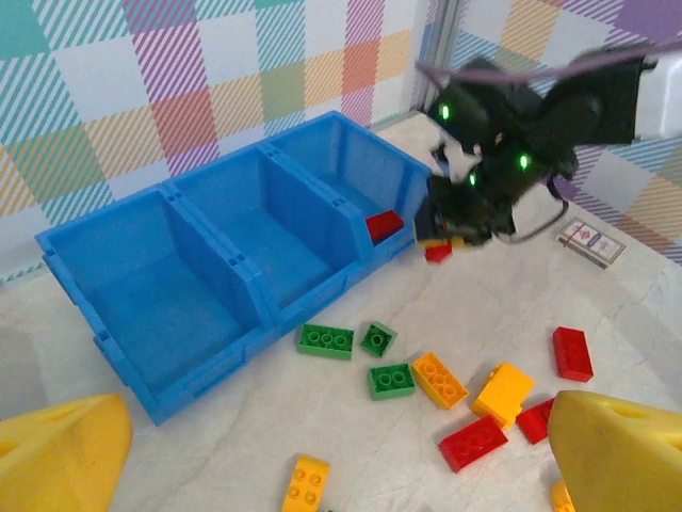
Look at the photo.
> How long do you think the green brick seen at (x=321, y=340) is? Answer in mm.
Around 64 mm.
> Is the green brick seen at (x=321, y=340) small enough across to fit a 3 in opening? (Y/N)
Y.
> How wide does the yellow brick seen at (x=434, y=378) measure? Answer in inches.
Around 1.4 in.
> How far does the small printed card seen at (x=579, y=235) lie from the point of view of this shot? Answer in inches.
Around 26.1 in.
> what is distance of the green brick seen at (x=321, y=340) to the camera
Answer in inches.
Around 20.1 in.
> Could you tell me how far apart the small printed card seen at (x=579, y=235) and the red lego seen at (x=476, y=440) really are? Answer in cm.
Around 40.4 cm.
